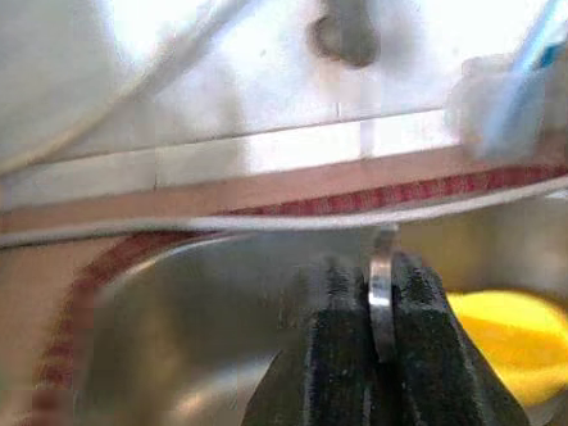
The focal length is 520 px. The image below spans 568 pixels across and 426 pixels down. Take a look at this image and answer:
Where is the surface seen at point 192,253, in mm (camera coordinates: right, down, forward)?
(-68, 31, 396)

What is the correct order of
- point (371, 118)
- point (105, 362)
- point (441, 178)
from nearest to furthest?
point (105, 362) < point (441, 178) < point (371, 118)

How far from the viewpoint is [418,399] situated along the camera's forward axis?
0.200 ft

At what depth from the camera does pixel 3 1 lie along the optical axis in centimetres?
39.4

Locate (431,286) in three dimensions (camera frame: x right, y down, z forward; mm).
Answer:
(23, 12, 79)

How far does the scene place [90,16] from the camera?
0.404 meters

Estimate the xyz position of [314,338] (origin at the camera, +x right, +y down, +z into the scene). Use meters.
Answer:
(0.004, 0.017, 0.068)

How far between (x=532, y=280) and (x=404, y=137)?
17.5 centimetres

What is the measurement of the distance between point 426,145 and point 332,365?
45.1cm

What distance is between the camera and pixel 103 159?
45.2 centimetres

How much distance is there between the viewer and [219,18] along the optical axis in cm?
41.6

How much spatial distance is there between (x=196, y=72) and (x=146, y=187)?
0.111 m

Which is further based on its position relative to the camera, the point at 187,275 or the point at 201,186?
the point at 201,186

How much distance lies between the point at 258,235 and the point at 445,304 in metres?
0.329

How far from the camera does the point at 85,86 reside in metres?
0.425

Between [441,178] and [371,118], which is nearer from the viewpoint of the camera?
[441,178]

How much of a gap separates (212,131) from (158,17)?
0.320 ft

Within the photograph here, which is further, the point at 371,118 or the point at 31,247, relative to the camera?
the point at 371,118

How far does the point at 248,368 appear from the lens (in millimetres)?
435

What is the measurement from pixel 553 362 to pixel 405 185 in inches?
7.12

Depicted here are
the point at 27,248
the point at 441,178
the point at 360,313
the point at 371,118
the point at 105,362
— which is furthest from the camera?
the point at 371,118

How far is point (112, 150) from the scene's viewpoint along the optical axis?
0.450 meters

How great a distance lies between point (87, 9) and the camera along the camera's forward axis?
0.403 m
